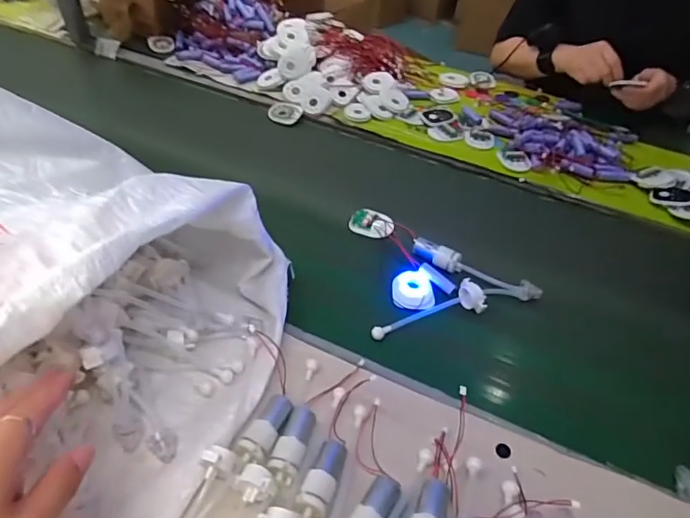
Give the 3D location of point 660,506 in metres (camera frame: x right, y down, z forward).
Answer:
(0.267, 0.208, 0.410)

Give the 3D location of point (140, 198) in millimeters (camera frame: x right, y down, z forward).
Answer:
(-173, -51, 412)

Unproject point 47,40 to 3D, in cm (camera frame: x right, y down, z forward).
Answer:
(-68.0, -49.9, 111.3)

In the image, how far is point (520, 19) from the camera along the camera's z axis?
106.7cm

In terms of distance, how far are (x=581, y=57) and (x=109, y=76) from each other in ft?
3.159

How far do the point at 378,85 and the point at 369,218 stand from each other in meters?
0.361

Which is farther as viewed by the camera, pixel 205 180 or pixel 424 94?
pixel 424 94

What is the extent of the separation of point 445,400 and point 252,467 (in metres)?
0.191

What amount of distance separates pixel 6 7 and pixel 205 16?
550 mm

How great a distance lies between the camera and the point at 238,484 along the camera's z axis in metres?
0.405

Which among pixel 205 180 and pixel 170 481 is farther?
pixel 205 180

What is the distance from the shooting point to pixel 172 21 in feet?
3.417

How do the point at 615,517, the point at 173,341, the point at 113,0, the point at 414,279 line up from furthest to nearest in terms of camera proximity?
the point at 113,0
the point at 414,279
the point at 173,341
the point at 615,517

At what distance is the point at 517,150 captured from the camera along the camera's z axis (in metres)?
0.811

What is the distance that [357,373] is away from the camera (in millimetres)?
485

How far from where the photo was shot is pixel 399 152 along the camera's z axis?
2.732 feet

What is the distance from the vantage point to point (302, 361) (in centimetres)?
49.4

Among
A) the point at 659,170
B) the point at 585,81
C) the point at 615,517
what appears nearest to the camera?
the point at 615,517

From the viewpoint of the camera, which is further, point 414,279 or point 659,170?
point 659,170

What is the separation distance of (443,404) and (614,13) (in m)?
1.309

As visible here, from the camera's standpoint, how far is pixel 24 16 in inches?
44.94

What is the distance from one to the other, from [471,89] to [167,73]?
62.0 centimetres

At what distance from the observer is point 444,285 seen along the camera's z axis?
0.589m
